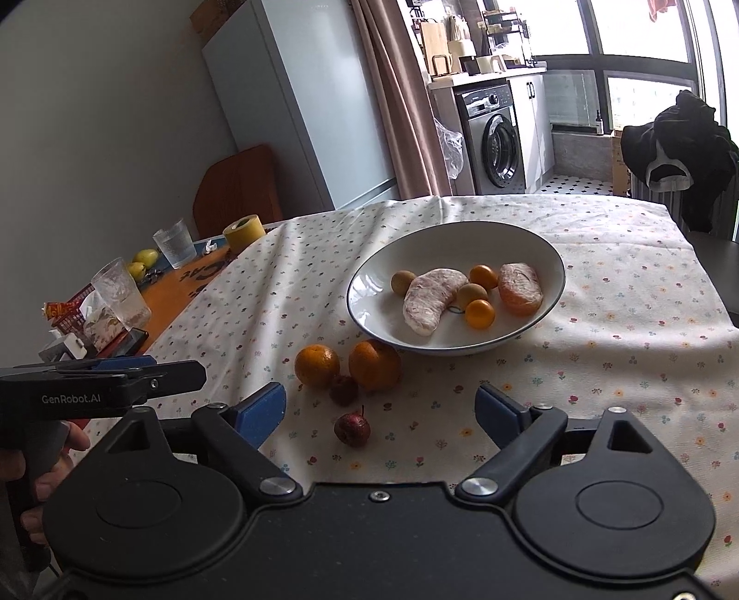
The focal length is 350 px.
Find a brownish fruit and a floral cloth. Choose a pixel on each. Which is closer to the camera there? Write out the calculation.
Brownish fruit: pixel (317, 363), depth ≈ 28.1 cm
Floral cloth: pixel (640, 334), depth ≈ 23.1 cm
Comparison: 23.1 < 28.1
Answer: floral cloth
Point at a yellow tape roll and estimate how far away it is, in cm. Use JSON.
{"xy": [247, 230], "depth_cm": 62.9}
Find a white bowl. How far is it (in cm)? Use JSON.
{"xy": [465, 244], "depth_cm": 38.4}
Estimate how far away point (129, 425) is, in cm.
6.8
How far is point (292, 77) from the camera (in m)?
0.891
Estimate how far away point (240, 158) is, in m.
1.190
